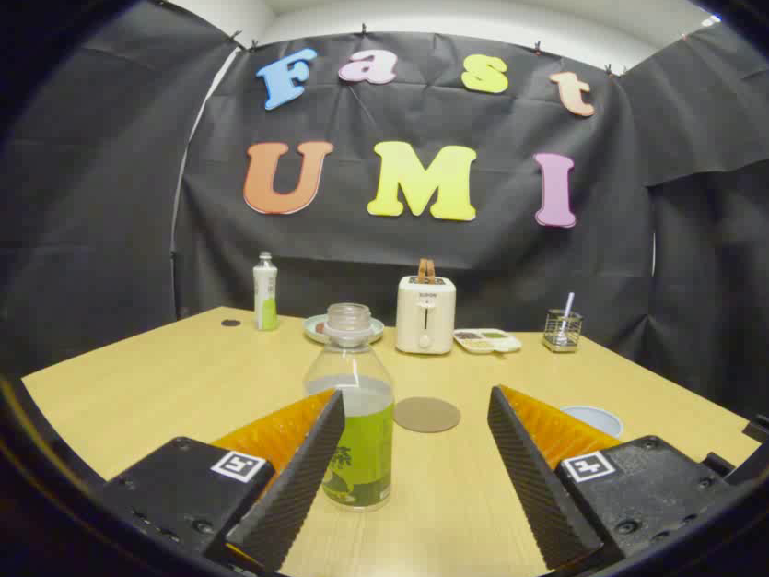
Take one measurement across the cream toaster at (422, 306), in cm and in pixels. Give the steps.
Real size ~ 12.5 cm
Edges: (396, 305), (455, 308)
Size in the image = sqrt((455 - 396)**2 + (308 - 305)**2) = 59 px
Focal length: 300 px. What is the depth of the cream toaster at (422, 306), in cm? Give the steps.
Distance = focal length * real size / size in the image = 300 * 12.5 / 59 = 63.6 cm
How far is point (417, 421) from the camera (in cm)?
34.1
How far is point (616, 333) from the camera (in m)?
0.93
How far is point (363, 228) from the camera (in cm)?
87.3
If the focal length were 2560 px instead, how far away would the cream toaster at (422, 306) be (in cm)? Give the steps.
Distance = focal length * real size / size in the image = 2560 * 12.5 / 59 = 542.4 cm
